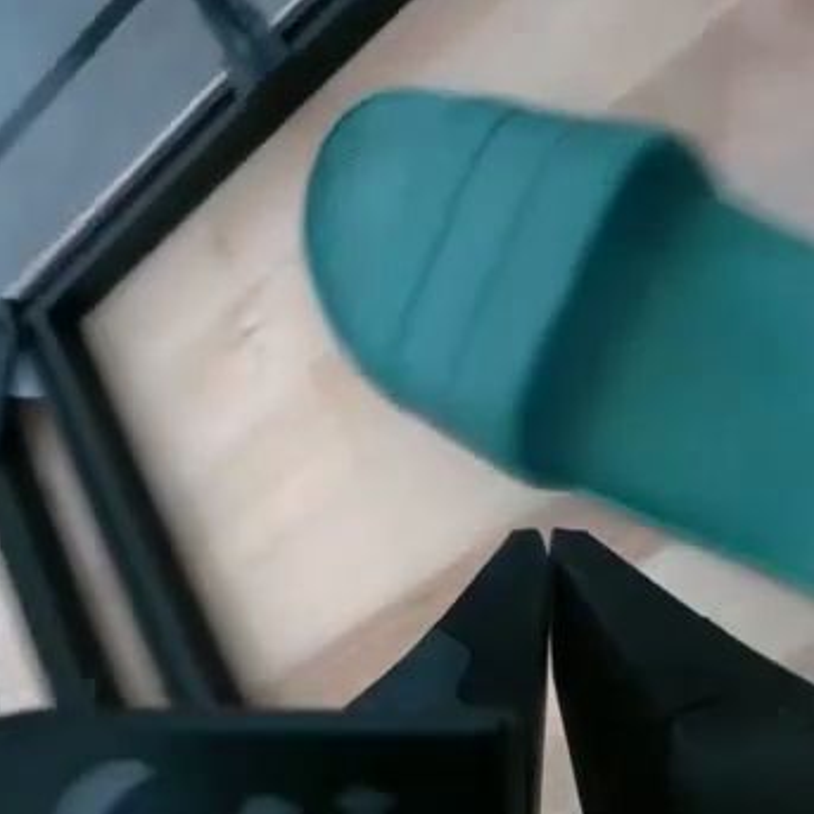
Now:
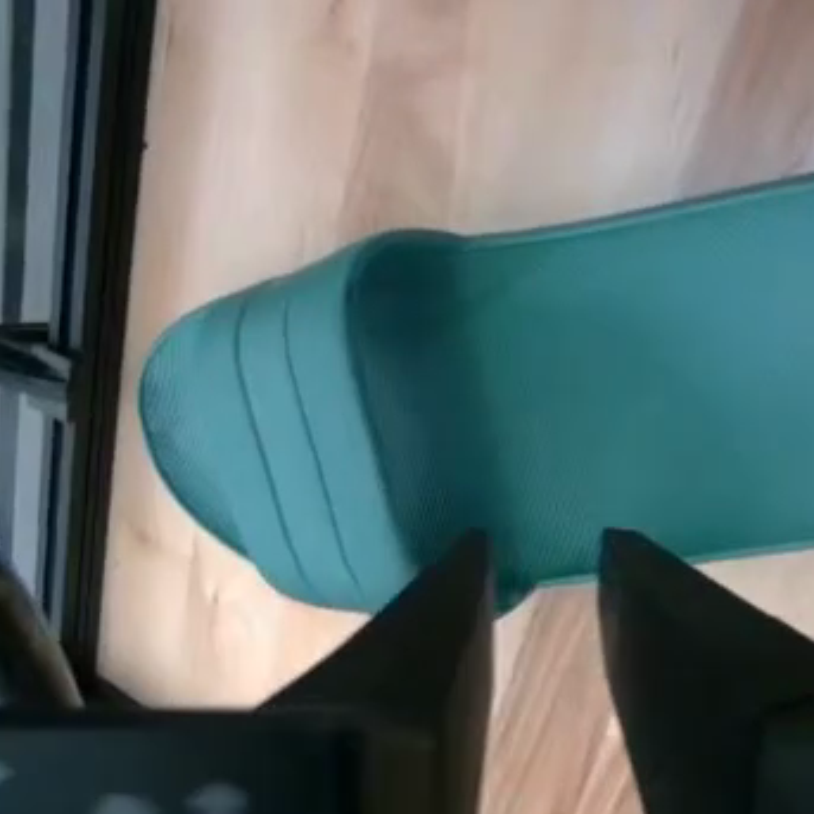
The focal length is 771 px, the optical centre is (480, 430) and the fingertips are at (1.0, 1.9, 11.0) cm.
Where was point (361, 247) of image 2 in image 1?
[649, 138]
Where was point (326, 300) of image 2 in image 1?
[598, 169]
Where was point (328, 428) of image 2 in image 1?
[521, 279]
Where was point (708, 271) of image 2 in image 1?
out of view
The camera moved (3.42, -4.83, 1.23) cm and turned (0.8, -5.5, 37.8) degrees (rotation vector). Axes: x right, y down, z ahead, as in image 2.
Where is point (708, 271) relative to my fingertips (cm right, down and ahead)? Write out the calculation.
Match in image 1: out of view, so can't triangulate
Estimated depth ≈ 17.5 cm
Right of the camera = (x - centre x) · depth / focal length = (708 - 480) · 17.5 / 771 = 5.2 cm
Down from the camera = (y - centre y) · depth / focal length = (271 - 430) · 17.5 / 771 = -3.6 cm
Offset = (right, down, depth) - fingertips = (5.2, -3.6, 17.5) - (1.0, 1.9, 11.0) = (4.2, -5.5, 6.5) cm
Between the fingers? no
